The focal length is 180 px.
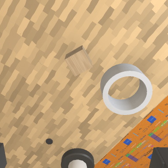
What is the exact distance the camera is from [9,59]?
1.241 feet

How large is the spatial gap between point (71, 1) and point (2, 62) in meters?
0.191

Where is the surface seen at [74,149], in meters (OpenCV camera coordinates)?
(-0.025, 0.173, 0.474)

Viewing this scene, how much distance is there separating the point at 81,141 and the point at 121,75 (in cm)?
22.1

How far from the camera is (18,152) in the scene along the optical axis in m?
0.482

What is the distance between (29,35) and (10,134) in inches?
10.40

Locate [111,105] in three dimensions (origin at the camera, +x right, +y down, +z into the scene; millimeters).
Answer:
(56, 45, 372)

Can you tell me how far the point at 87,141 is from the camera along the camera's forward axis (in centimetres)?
46.9

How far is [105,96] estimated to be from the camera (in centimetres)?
36.3

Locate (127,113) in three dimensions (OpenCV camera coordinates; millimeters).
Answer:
(91, 62, 380)

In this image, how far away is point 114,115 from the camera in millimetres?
438

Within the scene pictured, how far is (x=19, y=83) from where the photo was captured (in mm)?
400

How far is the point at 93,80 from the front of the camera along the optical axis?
400mm

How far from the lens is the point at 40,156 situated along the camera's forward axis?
487 mm

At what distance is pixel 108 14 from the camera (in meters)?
0.347
